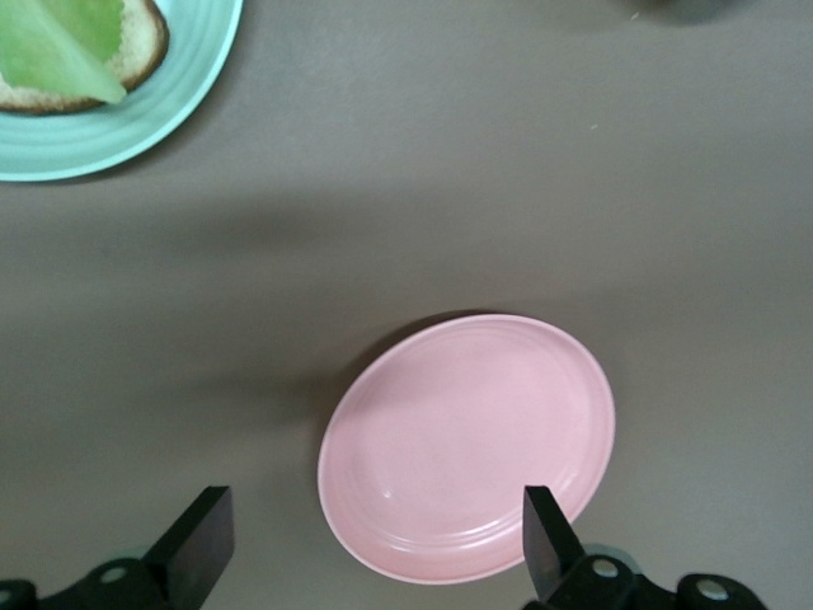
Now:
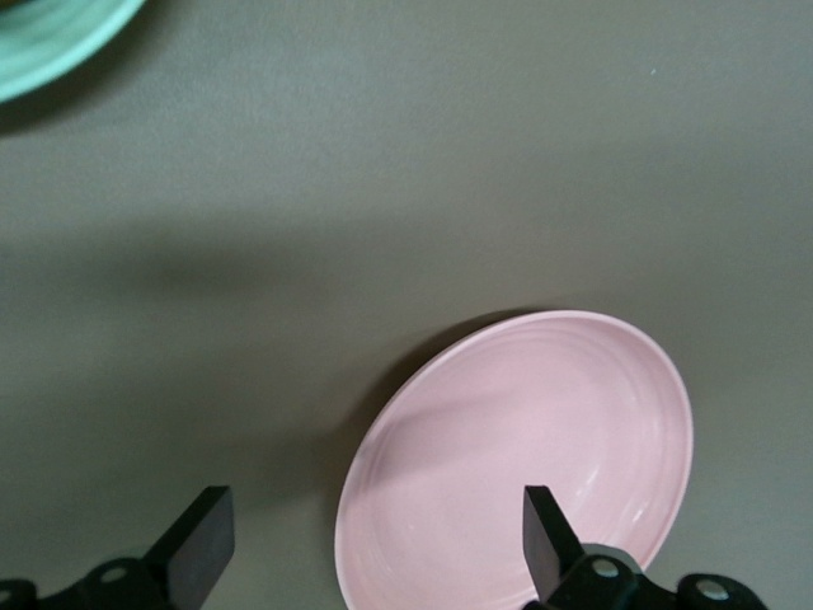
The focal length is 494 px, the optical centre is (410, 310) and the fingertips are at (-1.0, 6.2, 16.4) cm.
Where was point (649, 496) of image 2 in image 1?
[577, 470]
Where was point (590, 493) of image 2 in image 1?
[531, 460]
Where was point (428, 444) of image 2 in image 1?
[400, 402]
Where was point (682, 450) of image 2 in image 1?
[605, 438]
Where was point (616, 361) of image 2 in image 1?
[560, 363]
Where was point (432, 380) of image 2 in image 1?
[409, 353]
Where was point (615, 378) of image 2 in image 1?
[557, 375]
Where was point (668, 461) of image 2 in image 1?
[594, 446]
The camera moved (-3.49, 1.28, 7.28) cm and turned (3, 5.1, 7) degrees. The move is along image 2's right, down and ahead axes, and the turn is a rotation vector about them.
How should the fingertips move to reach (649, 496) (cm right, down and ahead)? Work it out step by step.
In image 1: (577, 470)
Lens distortion: small
Corrected for the turn = (577, 470) rotated by (-3, -5.1, -7) degrees = (551, 475)
Shift in x = 551 − 649 = -98 px
Pixels from centre = 551 − 410 = 141 px
Depth = (focal length × move right − pixels from centre × move ahead) ÷ shift = (494 × (-3.49) − 141 × 7.28) ÷ (-98) = (-1724.06 − 1026.48) ÷ (-98) = -2750.54 ÷ (-98) = 28.1 cm
Right of the camera ≈ 13.8 cm
Down from the camera ≈ 10.7 cm
From the fingertips = (right, down, depth) − fingertips = (13.8, 10.7, 28.1) − (-1.0, 6.2, 16.4) = (14.8, 4.5, 11.7) cm
Is that point where the fingertips would close? no
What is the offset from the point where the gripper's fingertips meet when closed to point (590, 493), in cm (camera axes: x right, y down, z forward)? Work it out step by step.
In image 1: (531, 460)
Lens distortion: small
Corrected for the turn = (531, 460) rotated by (-3, -5.1, -7) degrees = (506, 472)
Shift in x = 506 − 590 = -84 px
Pixels from centre = 506 − 410 = 96 px
Depth = (focal length × move right − pixels from centre × move ahead) ÷ shift = (494 × (-3.49) − 96 × 7.28) ÷ (-84) = (-1724.06 − 698.88) ÷ (-84) = -2422.94 ÷ (-84) = 28.8 cm
Right of the camera ≈ 10.6 cm
Down from the camera ≈ 10.8 cm
From the fingertips = (right, down, depth) − fingertips = (10.6, 10.8, 28.8) − (-1.0, 6.2, 16.4) = (11.6, 4.6, 12.4) cm
Is that point where the fingertips would close? no
